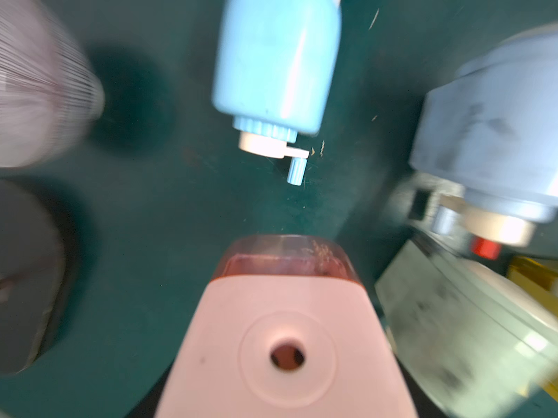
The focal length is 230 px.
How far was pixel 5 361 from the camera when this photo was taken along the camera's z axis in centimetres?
26.5

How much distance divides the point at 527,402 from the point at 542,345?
17.3cm

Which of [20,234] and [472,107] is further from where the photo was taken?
[20,234]

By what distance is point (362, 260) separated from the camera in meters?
0.196

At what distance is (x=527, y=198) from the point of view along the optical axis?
96 millimetres

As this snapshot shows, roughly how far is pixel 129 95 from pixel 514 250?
0.328 meters

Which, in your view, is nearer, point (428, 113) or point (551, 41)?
point (551, 41)

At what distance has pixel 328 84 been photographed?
118mm

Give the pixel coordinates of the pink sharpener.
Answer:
[285, 344]

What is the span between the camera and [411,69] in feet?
0.526

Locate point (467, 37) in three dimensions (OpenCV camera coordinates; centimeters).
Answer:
(12.6, -10.8, 15.1)

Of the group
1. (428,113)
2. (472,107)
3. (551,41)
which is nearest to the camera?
(551,41)

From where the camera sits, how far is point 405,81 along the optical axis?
6.40 inches

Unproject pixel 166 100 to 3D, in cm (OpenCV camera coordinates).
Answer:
(-9.3, -8.4, 19.4)

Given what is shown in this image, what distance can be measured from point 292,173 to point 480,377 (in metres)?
0.141

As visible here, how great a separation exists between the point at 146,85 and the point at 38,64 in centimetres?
8.2

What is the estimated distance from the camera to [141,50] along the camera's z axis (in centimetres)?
18.8

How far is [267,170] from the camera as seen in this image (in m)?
0.193
